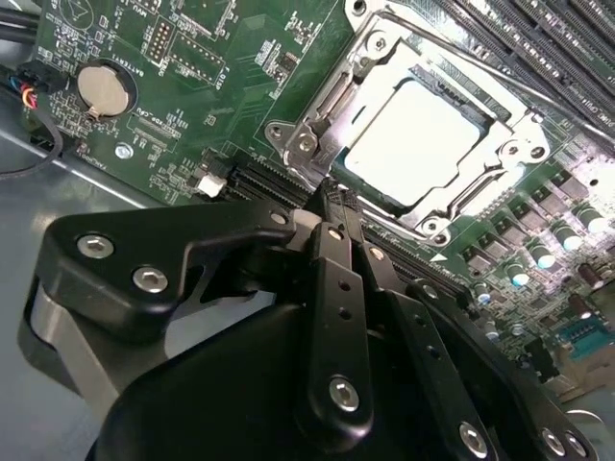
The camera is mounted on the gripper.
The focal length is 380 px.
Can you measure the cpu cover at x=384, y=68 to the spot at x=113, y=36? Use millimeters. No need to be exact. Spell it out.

one hundred two millimetres

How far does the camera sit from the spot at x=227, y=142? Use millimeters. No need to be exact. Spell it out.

one hundred sixty-four millimetres

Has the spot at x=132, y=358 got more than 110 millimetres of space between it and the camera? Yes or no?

no

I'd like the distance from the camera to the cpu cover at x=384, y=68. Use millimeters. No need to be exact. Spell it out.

one hundred thirty-seven millimetres

